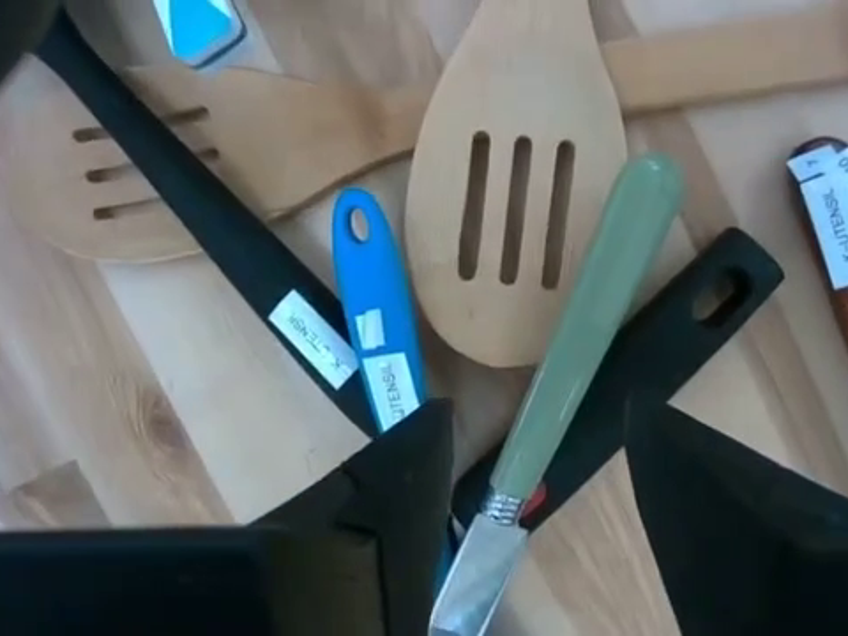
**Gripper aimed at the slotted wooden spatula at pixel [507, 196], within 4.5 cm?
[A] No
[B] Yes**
B

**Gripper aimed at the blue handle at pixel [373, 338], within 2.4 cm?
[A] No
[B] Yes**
A

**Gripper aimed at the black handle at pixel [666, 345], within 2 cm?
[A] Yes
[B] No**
B

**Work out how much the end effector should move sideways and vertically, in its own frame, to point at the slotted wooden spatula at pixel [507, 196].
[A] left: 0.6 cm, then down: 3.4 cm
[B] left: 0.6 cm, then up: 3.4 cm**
B

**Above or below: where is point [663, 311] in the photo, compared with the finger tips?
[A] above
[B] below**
A

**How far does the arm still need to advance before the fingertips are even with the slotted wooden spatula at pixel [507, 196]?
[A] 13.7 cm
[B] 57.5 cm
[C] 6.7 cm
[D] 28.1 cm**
C

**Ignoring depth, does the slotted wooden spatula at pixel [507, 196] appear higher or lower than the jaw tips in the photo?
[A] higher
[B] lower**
A

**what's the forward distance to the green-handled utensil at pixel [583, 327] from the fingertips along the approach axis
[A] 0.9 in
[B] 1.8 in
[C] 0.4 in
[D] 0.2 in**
B

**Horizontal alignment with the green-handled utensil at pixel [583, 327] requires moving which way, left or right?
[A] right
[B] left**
A

